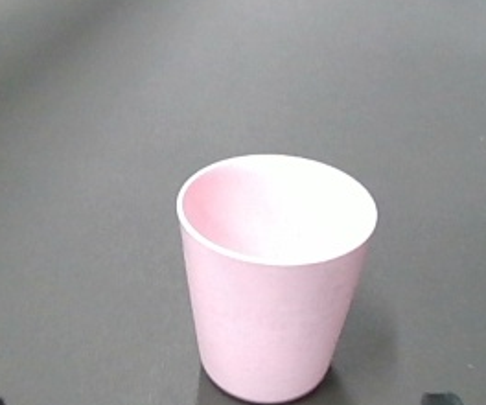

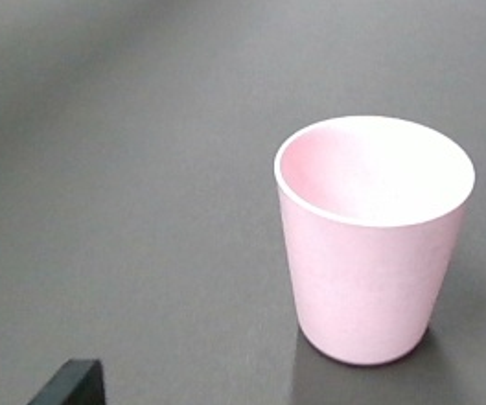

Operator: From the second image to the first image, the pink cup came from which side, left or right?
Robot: Right
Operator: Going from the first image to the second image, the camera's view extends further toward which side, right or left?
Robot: Left
